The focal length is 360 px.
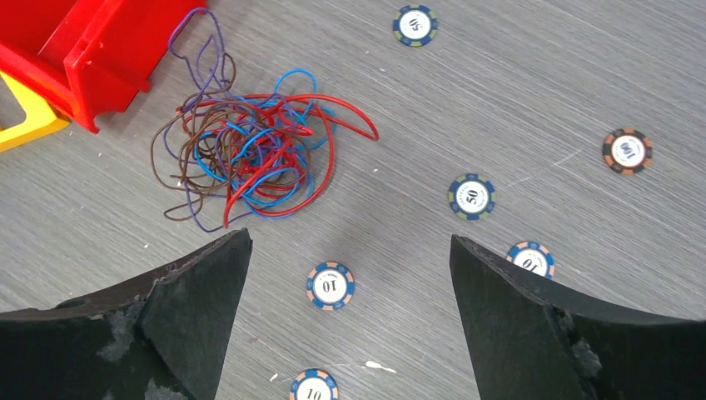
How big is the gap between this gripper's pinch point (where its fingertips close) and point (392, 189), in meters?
0.169

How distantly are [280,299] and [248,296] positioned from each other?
28 millimetres

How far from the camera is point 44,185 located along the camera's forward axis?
32.4 centimetres

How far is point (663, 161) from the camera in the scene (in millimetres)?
307

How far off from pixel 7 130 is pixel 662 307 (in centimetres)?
58.0

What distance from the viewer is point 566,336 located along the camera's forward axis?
0.226ft

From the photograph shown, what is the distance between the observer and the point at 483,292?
0.366 feet

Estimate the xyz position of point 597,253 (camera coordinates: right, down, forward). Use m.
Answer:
(0.205, 0.044, 0.301)

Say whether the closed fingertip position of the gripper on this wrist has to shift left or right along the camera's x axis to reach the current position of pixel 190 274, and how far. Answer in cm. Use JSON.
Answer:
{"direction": "left", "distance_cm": 4.2}

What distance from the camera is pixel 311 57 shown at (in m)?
0.327

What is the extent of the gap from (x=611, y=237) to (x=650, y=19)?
0.199 metres

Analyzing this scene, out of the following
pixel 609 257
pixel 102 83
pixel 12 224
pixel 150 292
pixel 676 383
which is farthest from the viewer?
pixel 12 224

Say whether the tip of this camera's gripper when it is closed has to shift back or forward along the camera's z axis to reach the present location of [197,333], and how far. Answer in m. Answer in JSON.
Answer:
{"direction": "back", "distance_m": 0.046}

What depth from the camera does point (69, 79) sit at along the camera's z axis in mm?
260

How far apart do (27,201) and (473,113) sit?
0.409 m

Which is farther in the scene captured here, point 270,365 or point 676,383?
point 270,365

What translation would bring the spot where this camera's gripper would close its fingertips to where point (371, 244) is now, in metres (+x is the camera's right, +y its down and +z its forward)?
(0.017, 0.020, 0.159)

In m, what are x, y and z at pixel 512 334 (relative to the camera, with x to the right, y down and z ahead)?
(0.040, 0.034, 0.092)

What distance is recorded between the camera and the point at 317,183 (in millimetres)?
315

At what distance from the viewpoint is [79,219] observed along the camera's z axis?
32.0 cm

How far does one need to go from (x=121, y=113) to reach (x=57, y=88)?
0.048 m

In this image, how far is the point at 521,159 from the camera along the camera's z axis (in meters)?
0.311

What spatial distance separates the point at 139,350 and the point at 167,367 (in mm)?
14

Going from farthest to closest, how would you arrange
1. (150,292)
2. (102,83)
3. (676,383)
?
1. (102,83)
2. (150,292)
3. (676,383)

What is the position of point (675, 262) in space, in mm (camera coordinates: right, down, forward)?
(268, 52, 298)

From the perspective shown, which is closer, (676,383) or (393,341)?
(676,383)

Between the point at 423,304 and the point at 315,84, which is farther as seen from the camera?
the point at 315,84
